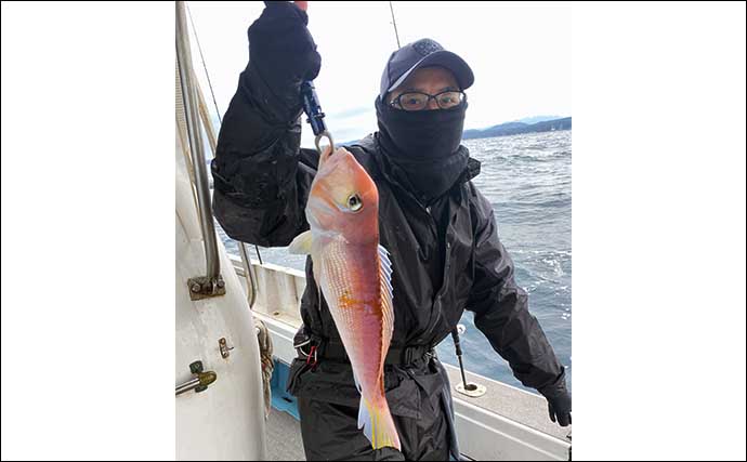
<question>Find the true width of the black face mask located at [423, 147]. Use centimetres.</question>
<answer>about 23.4 centimetres</answer>
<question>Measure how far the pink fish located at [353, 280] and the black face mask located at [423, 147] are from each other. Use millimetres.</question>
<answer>about 385 millimetres</answer>
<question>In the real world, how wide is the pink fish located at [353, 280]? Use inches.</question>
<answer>about 4.6 inches</answer>
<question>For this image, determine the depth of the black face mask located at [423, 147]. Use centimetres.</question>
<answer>about 120.2 centimetres</answer>
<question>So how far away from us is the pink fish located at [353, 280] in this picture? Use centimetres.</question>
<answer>about 94.3 centimetres</answer>
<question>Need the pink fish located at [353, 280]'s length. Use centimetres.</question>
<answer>about 48.5 centimetres</answer>
